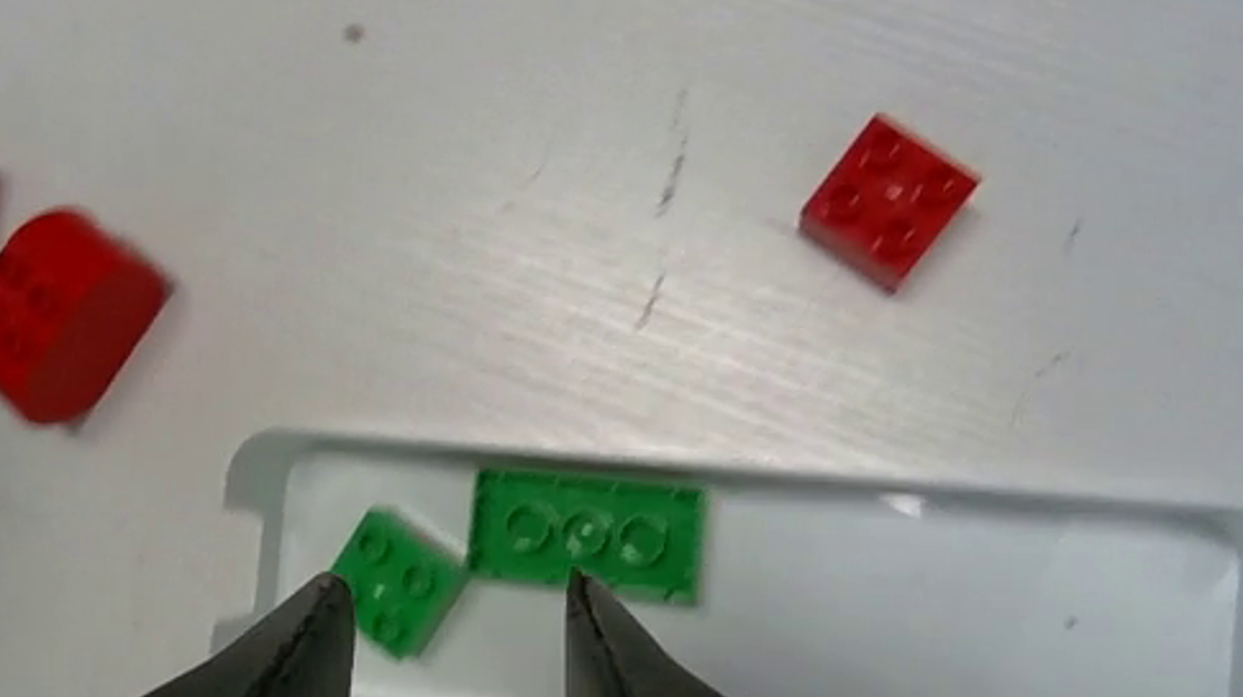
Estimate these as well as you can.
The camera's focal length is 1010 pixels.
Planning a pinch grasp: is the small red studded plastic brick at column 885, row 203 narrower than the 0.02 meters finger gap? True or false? false
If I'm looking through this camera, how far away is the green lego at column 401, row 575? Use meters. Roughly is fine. The green lego at column 401, row 575 sits about 0.28 meters away.
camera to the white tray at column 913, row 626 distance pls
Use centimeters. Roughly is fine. The depth is 26 centimeters.
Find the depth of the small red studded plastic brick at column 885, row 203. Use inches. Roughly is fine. I'd estimate 10 inches.
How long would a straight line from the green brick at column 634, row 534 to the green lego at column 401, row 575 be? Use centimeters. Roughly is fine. The distance is about 7 centimeters.
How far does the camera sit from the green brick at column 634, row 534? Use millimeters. The green brick at column 634, row 534 sits about 276 millimeters away.
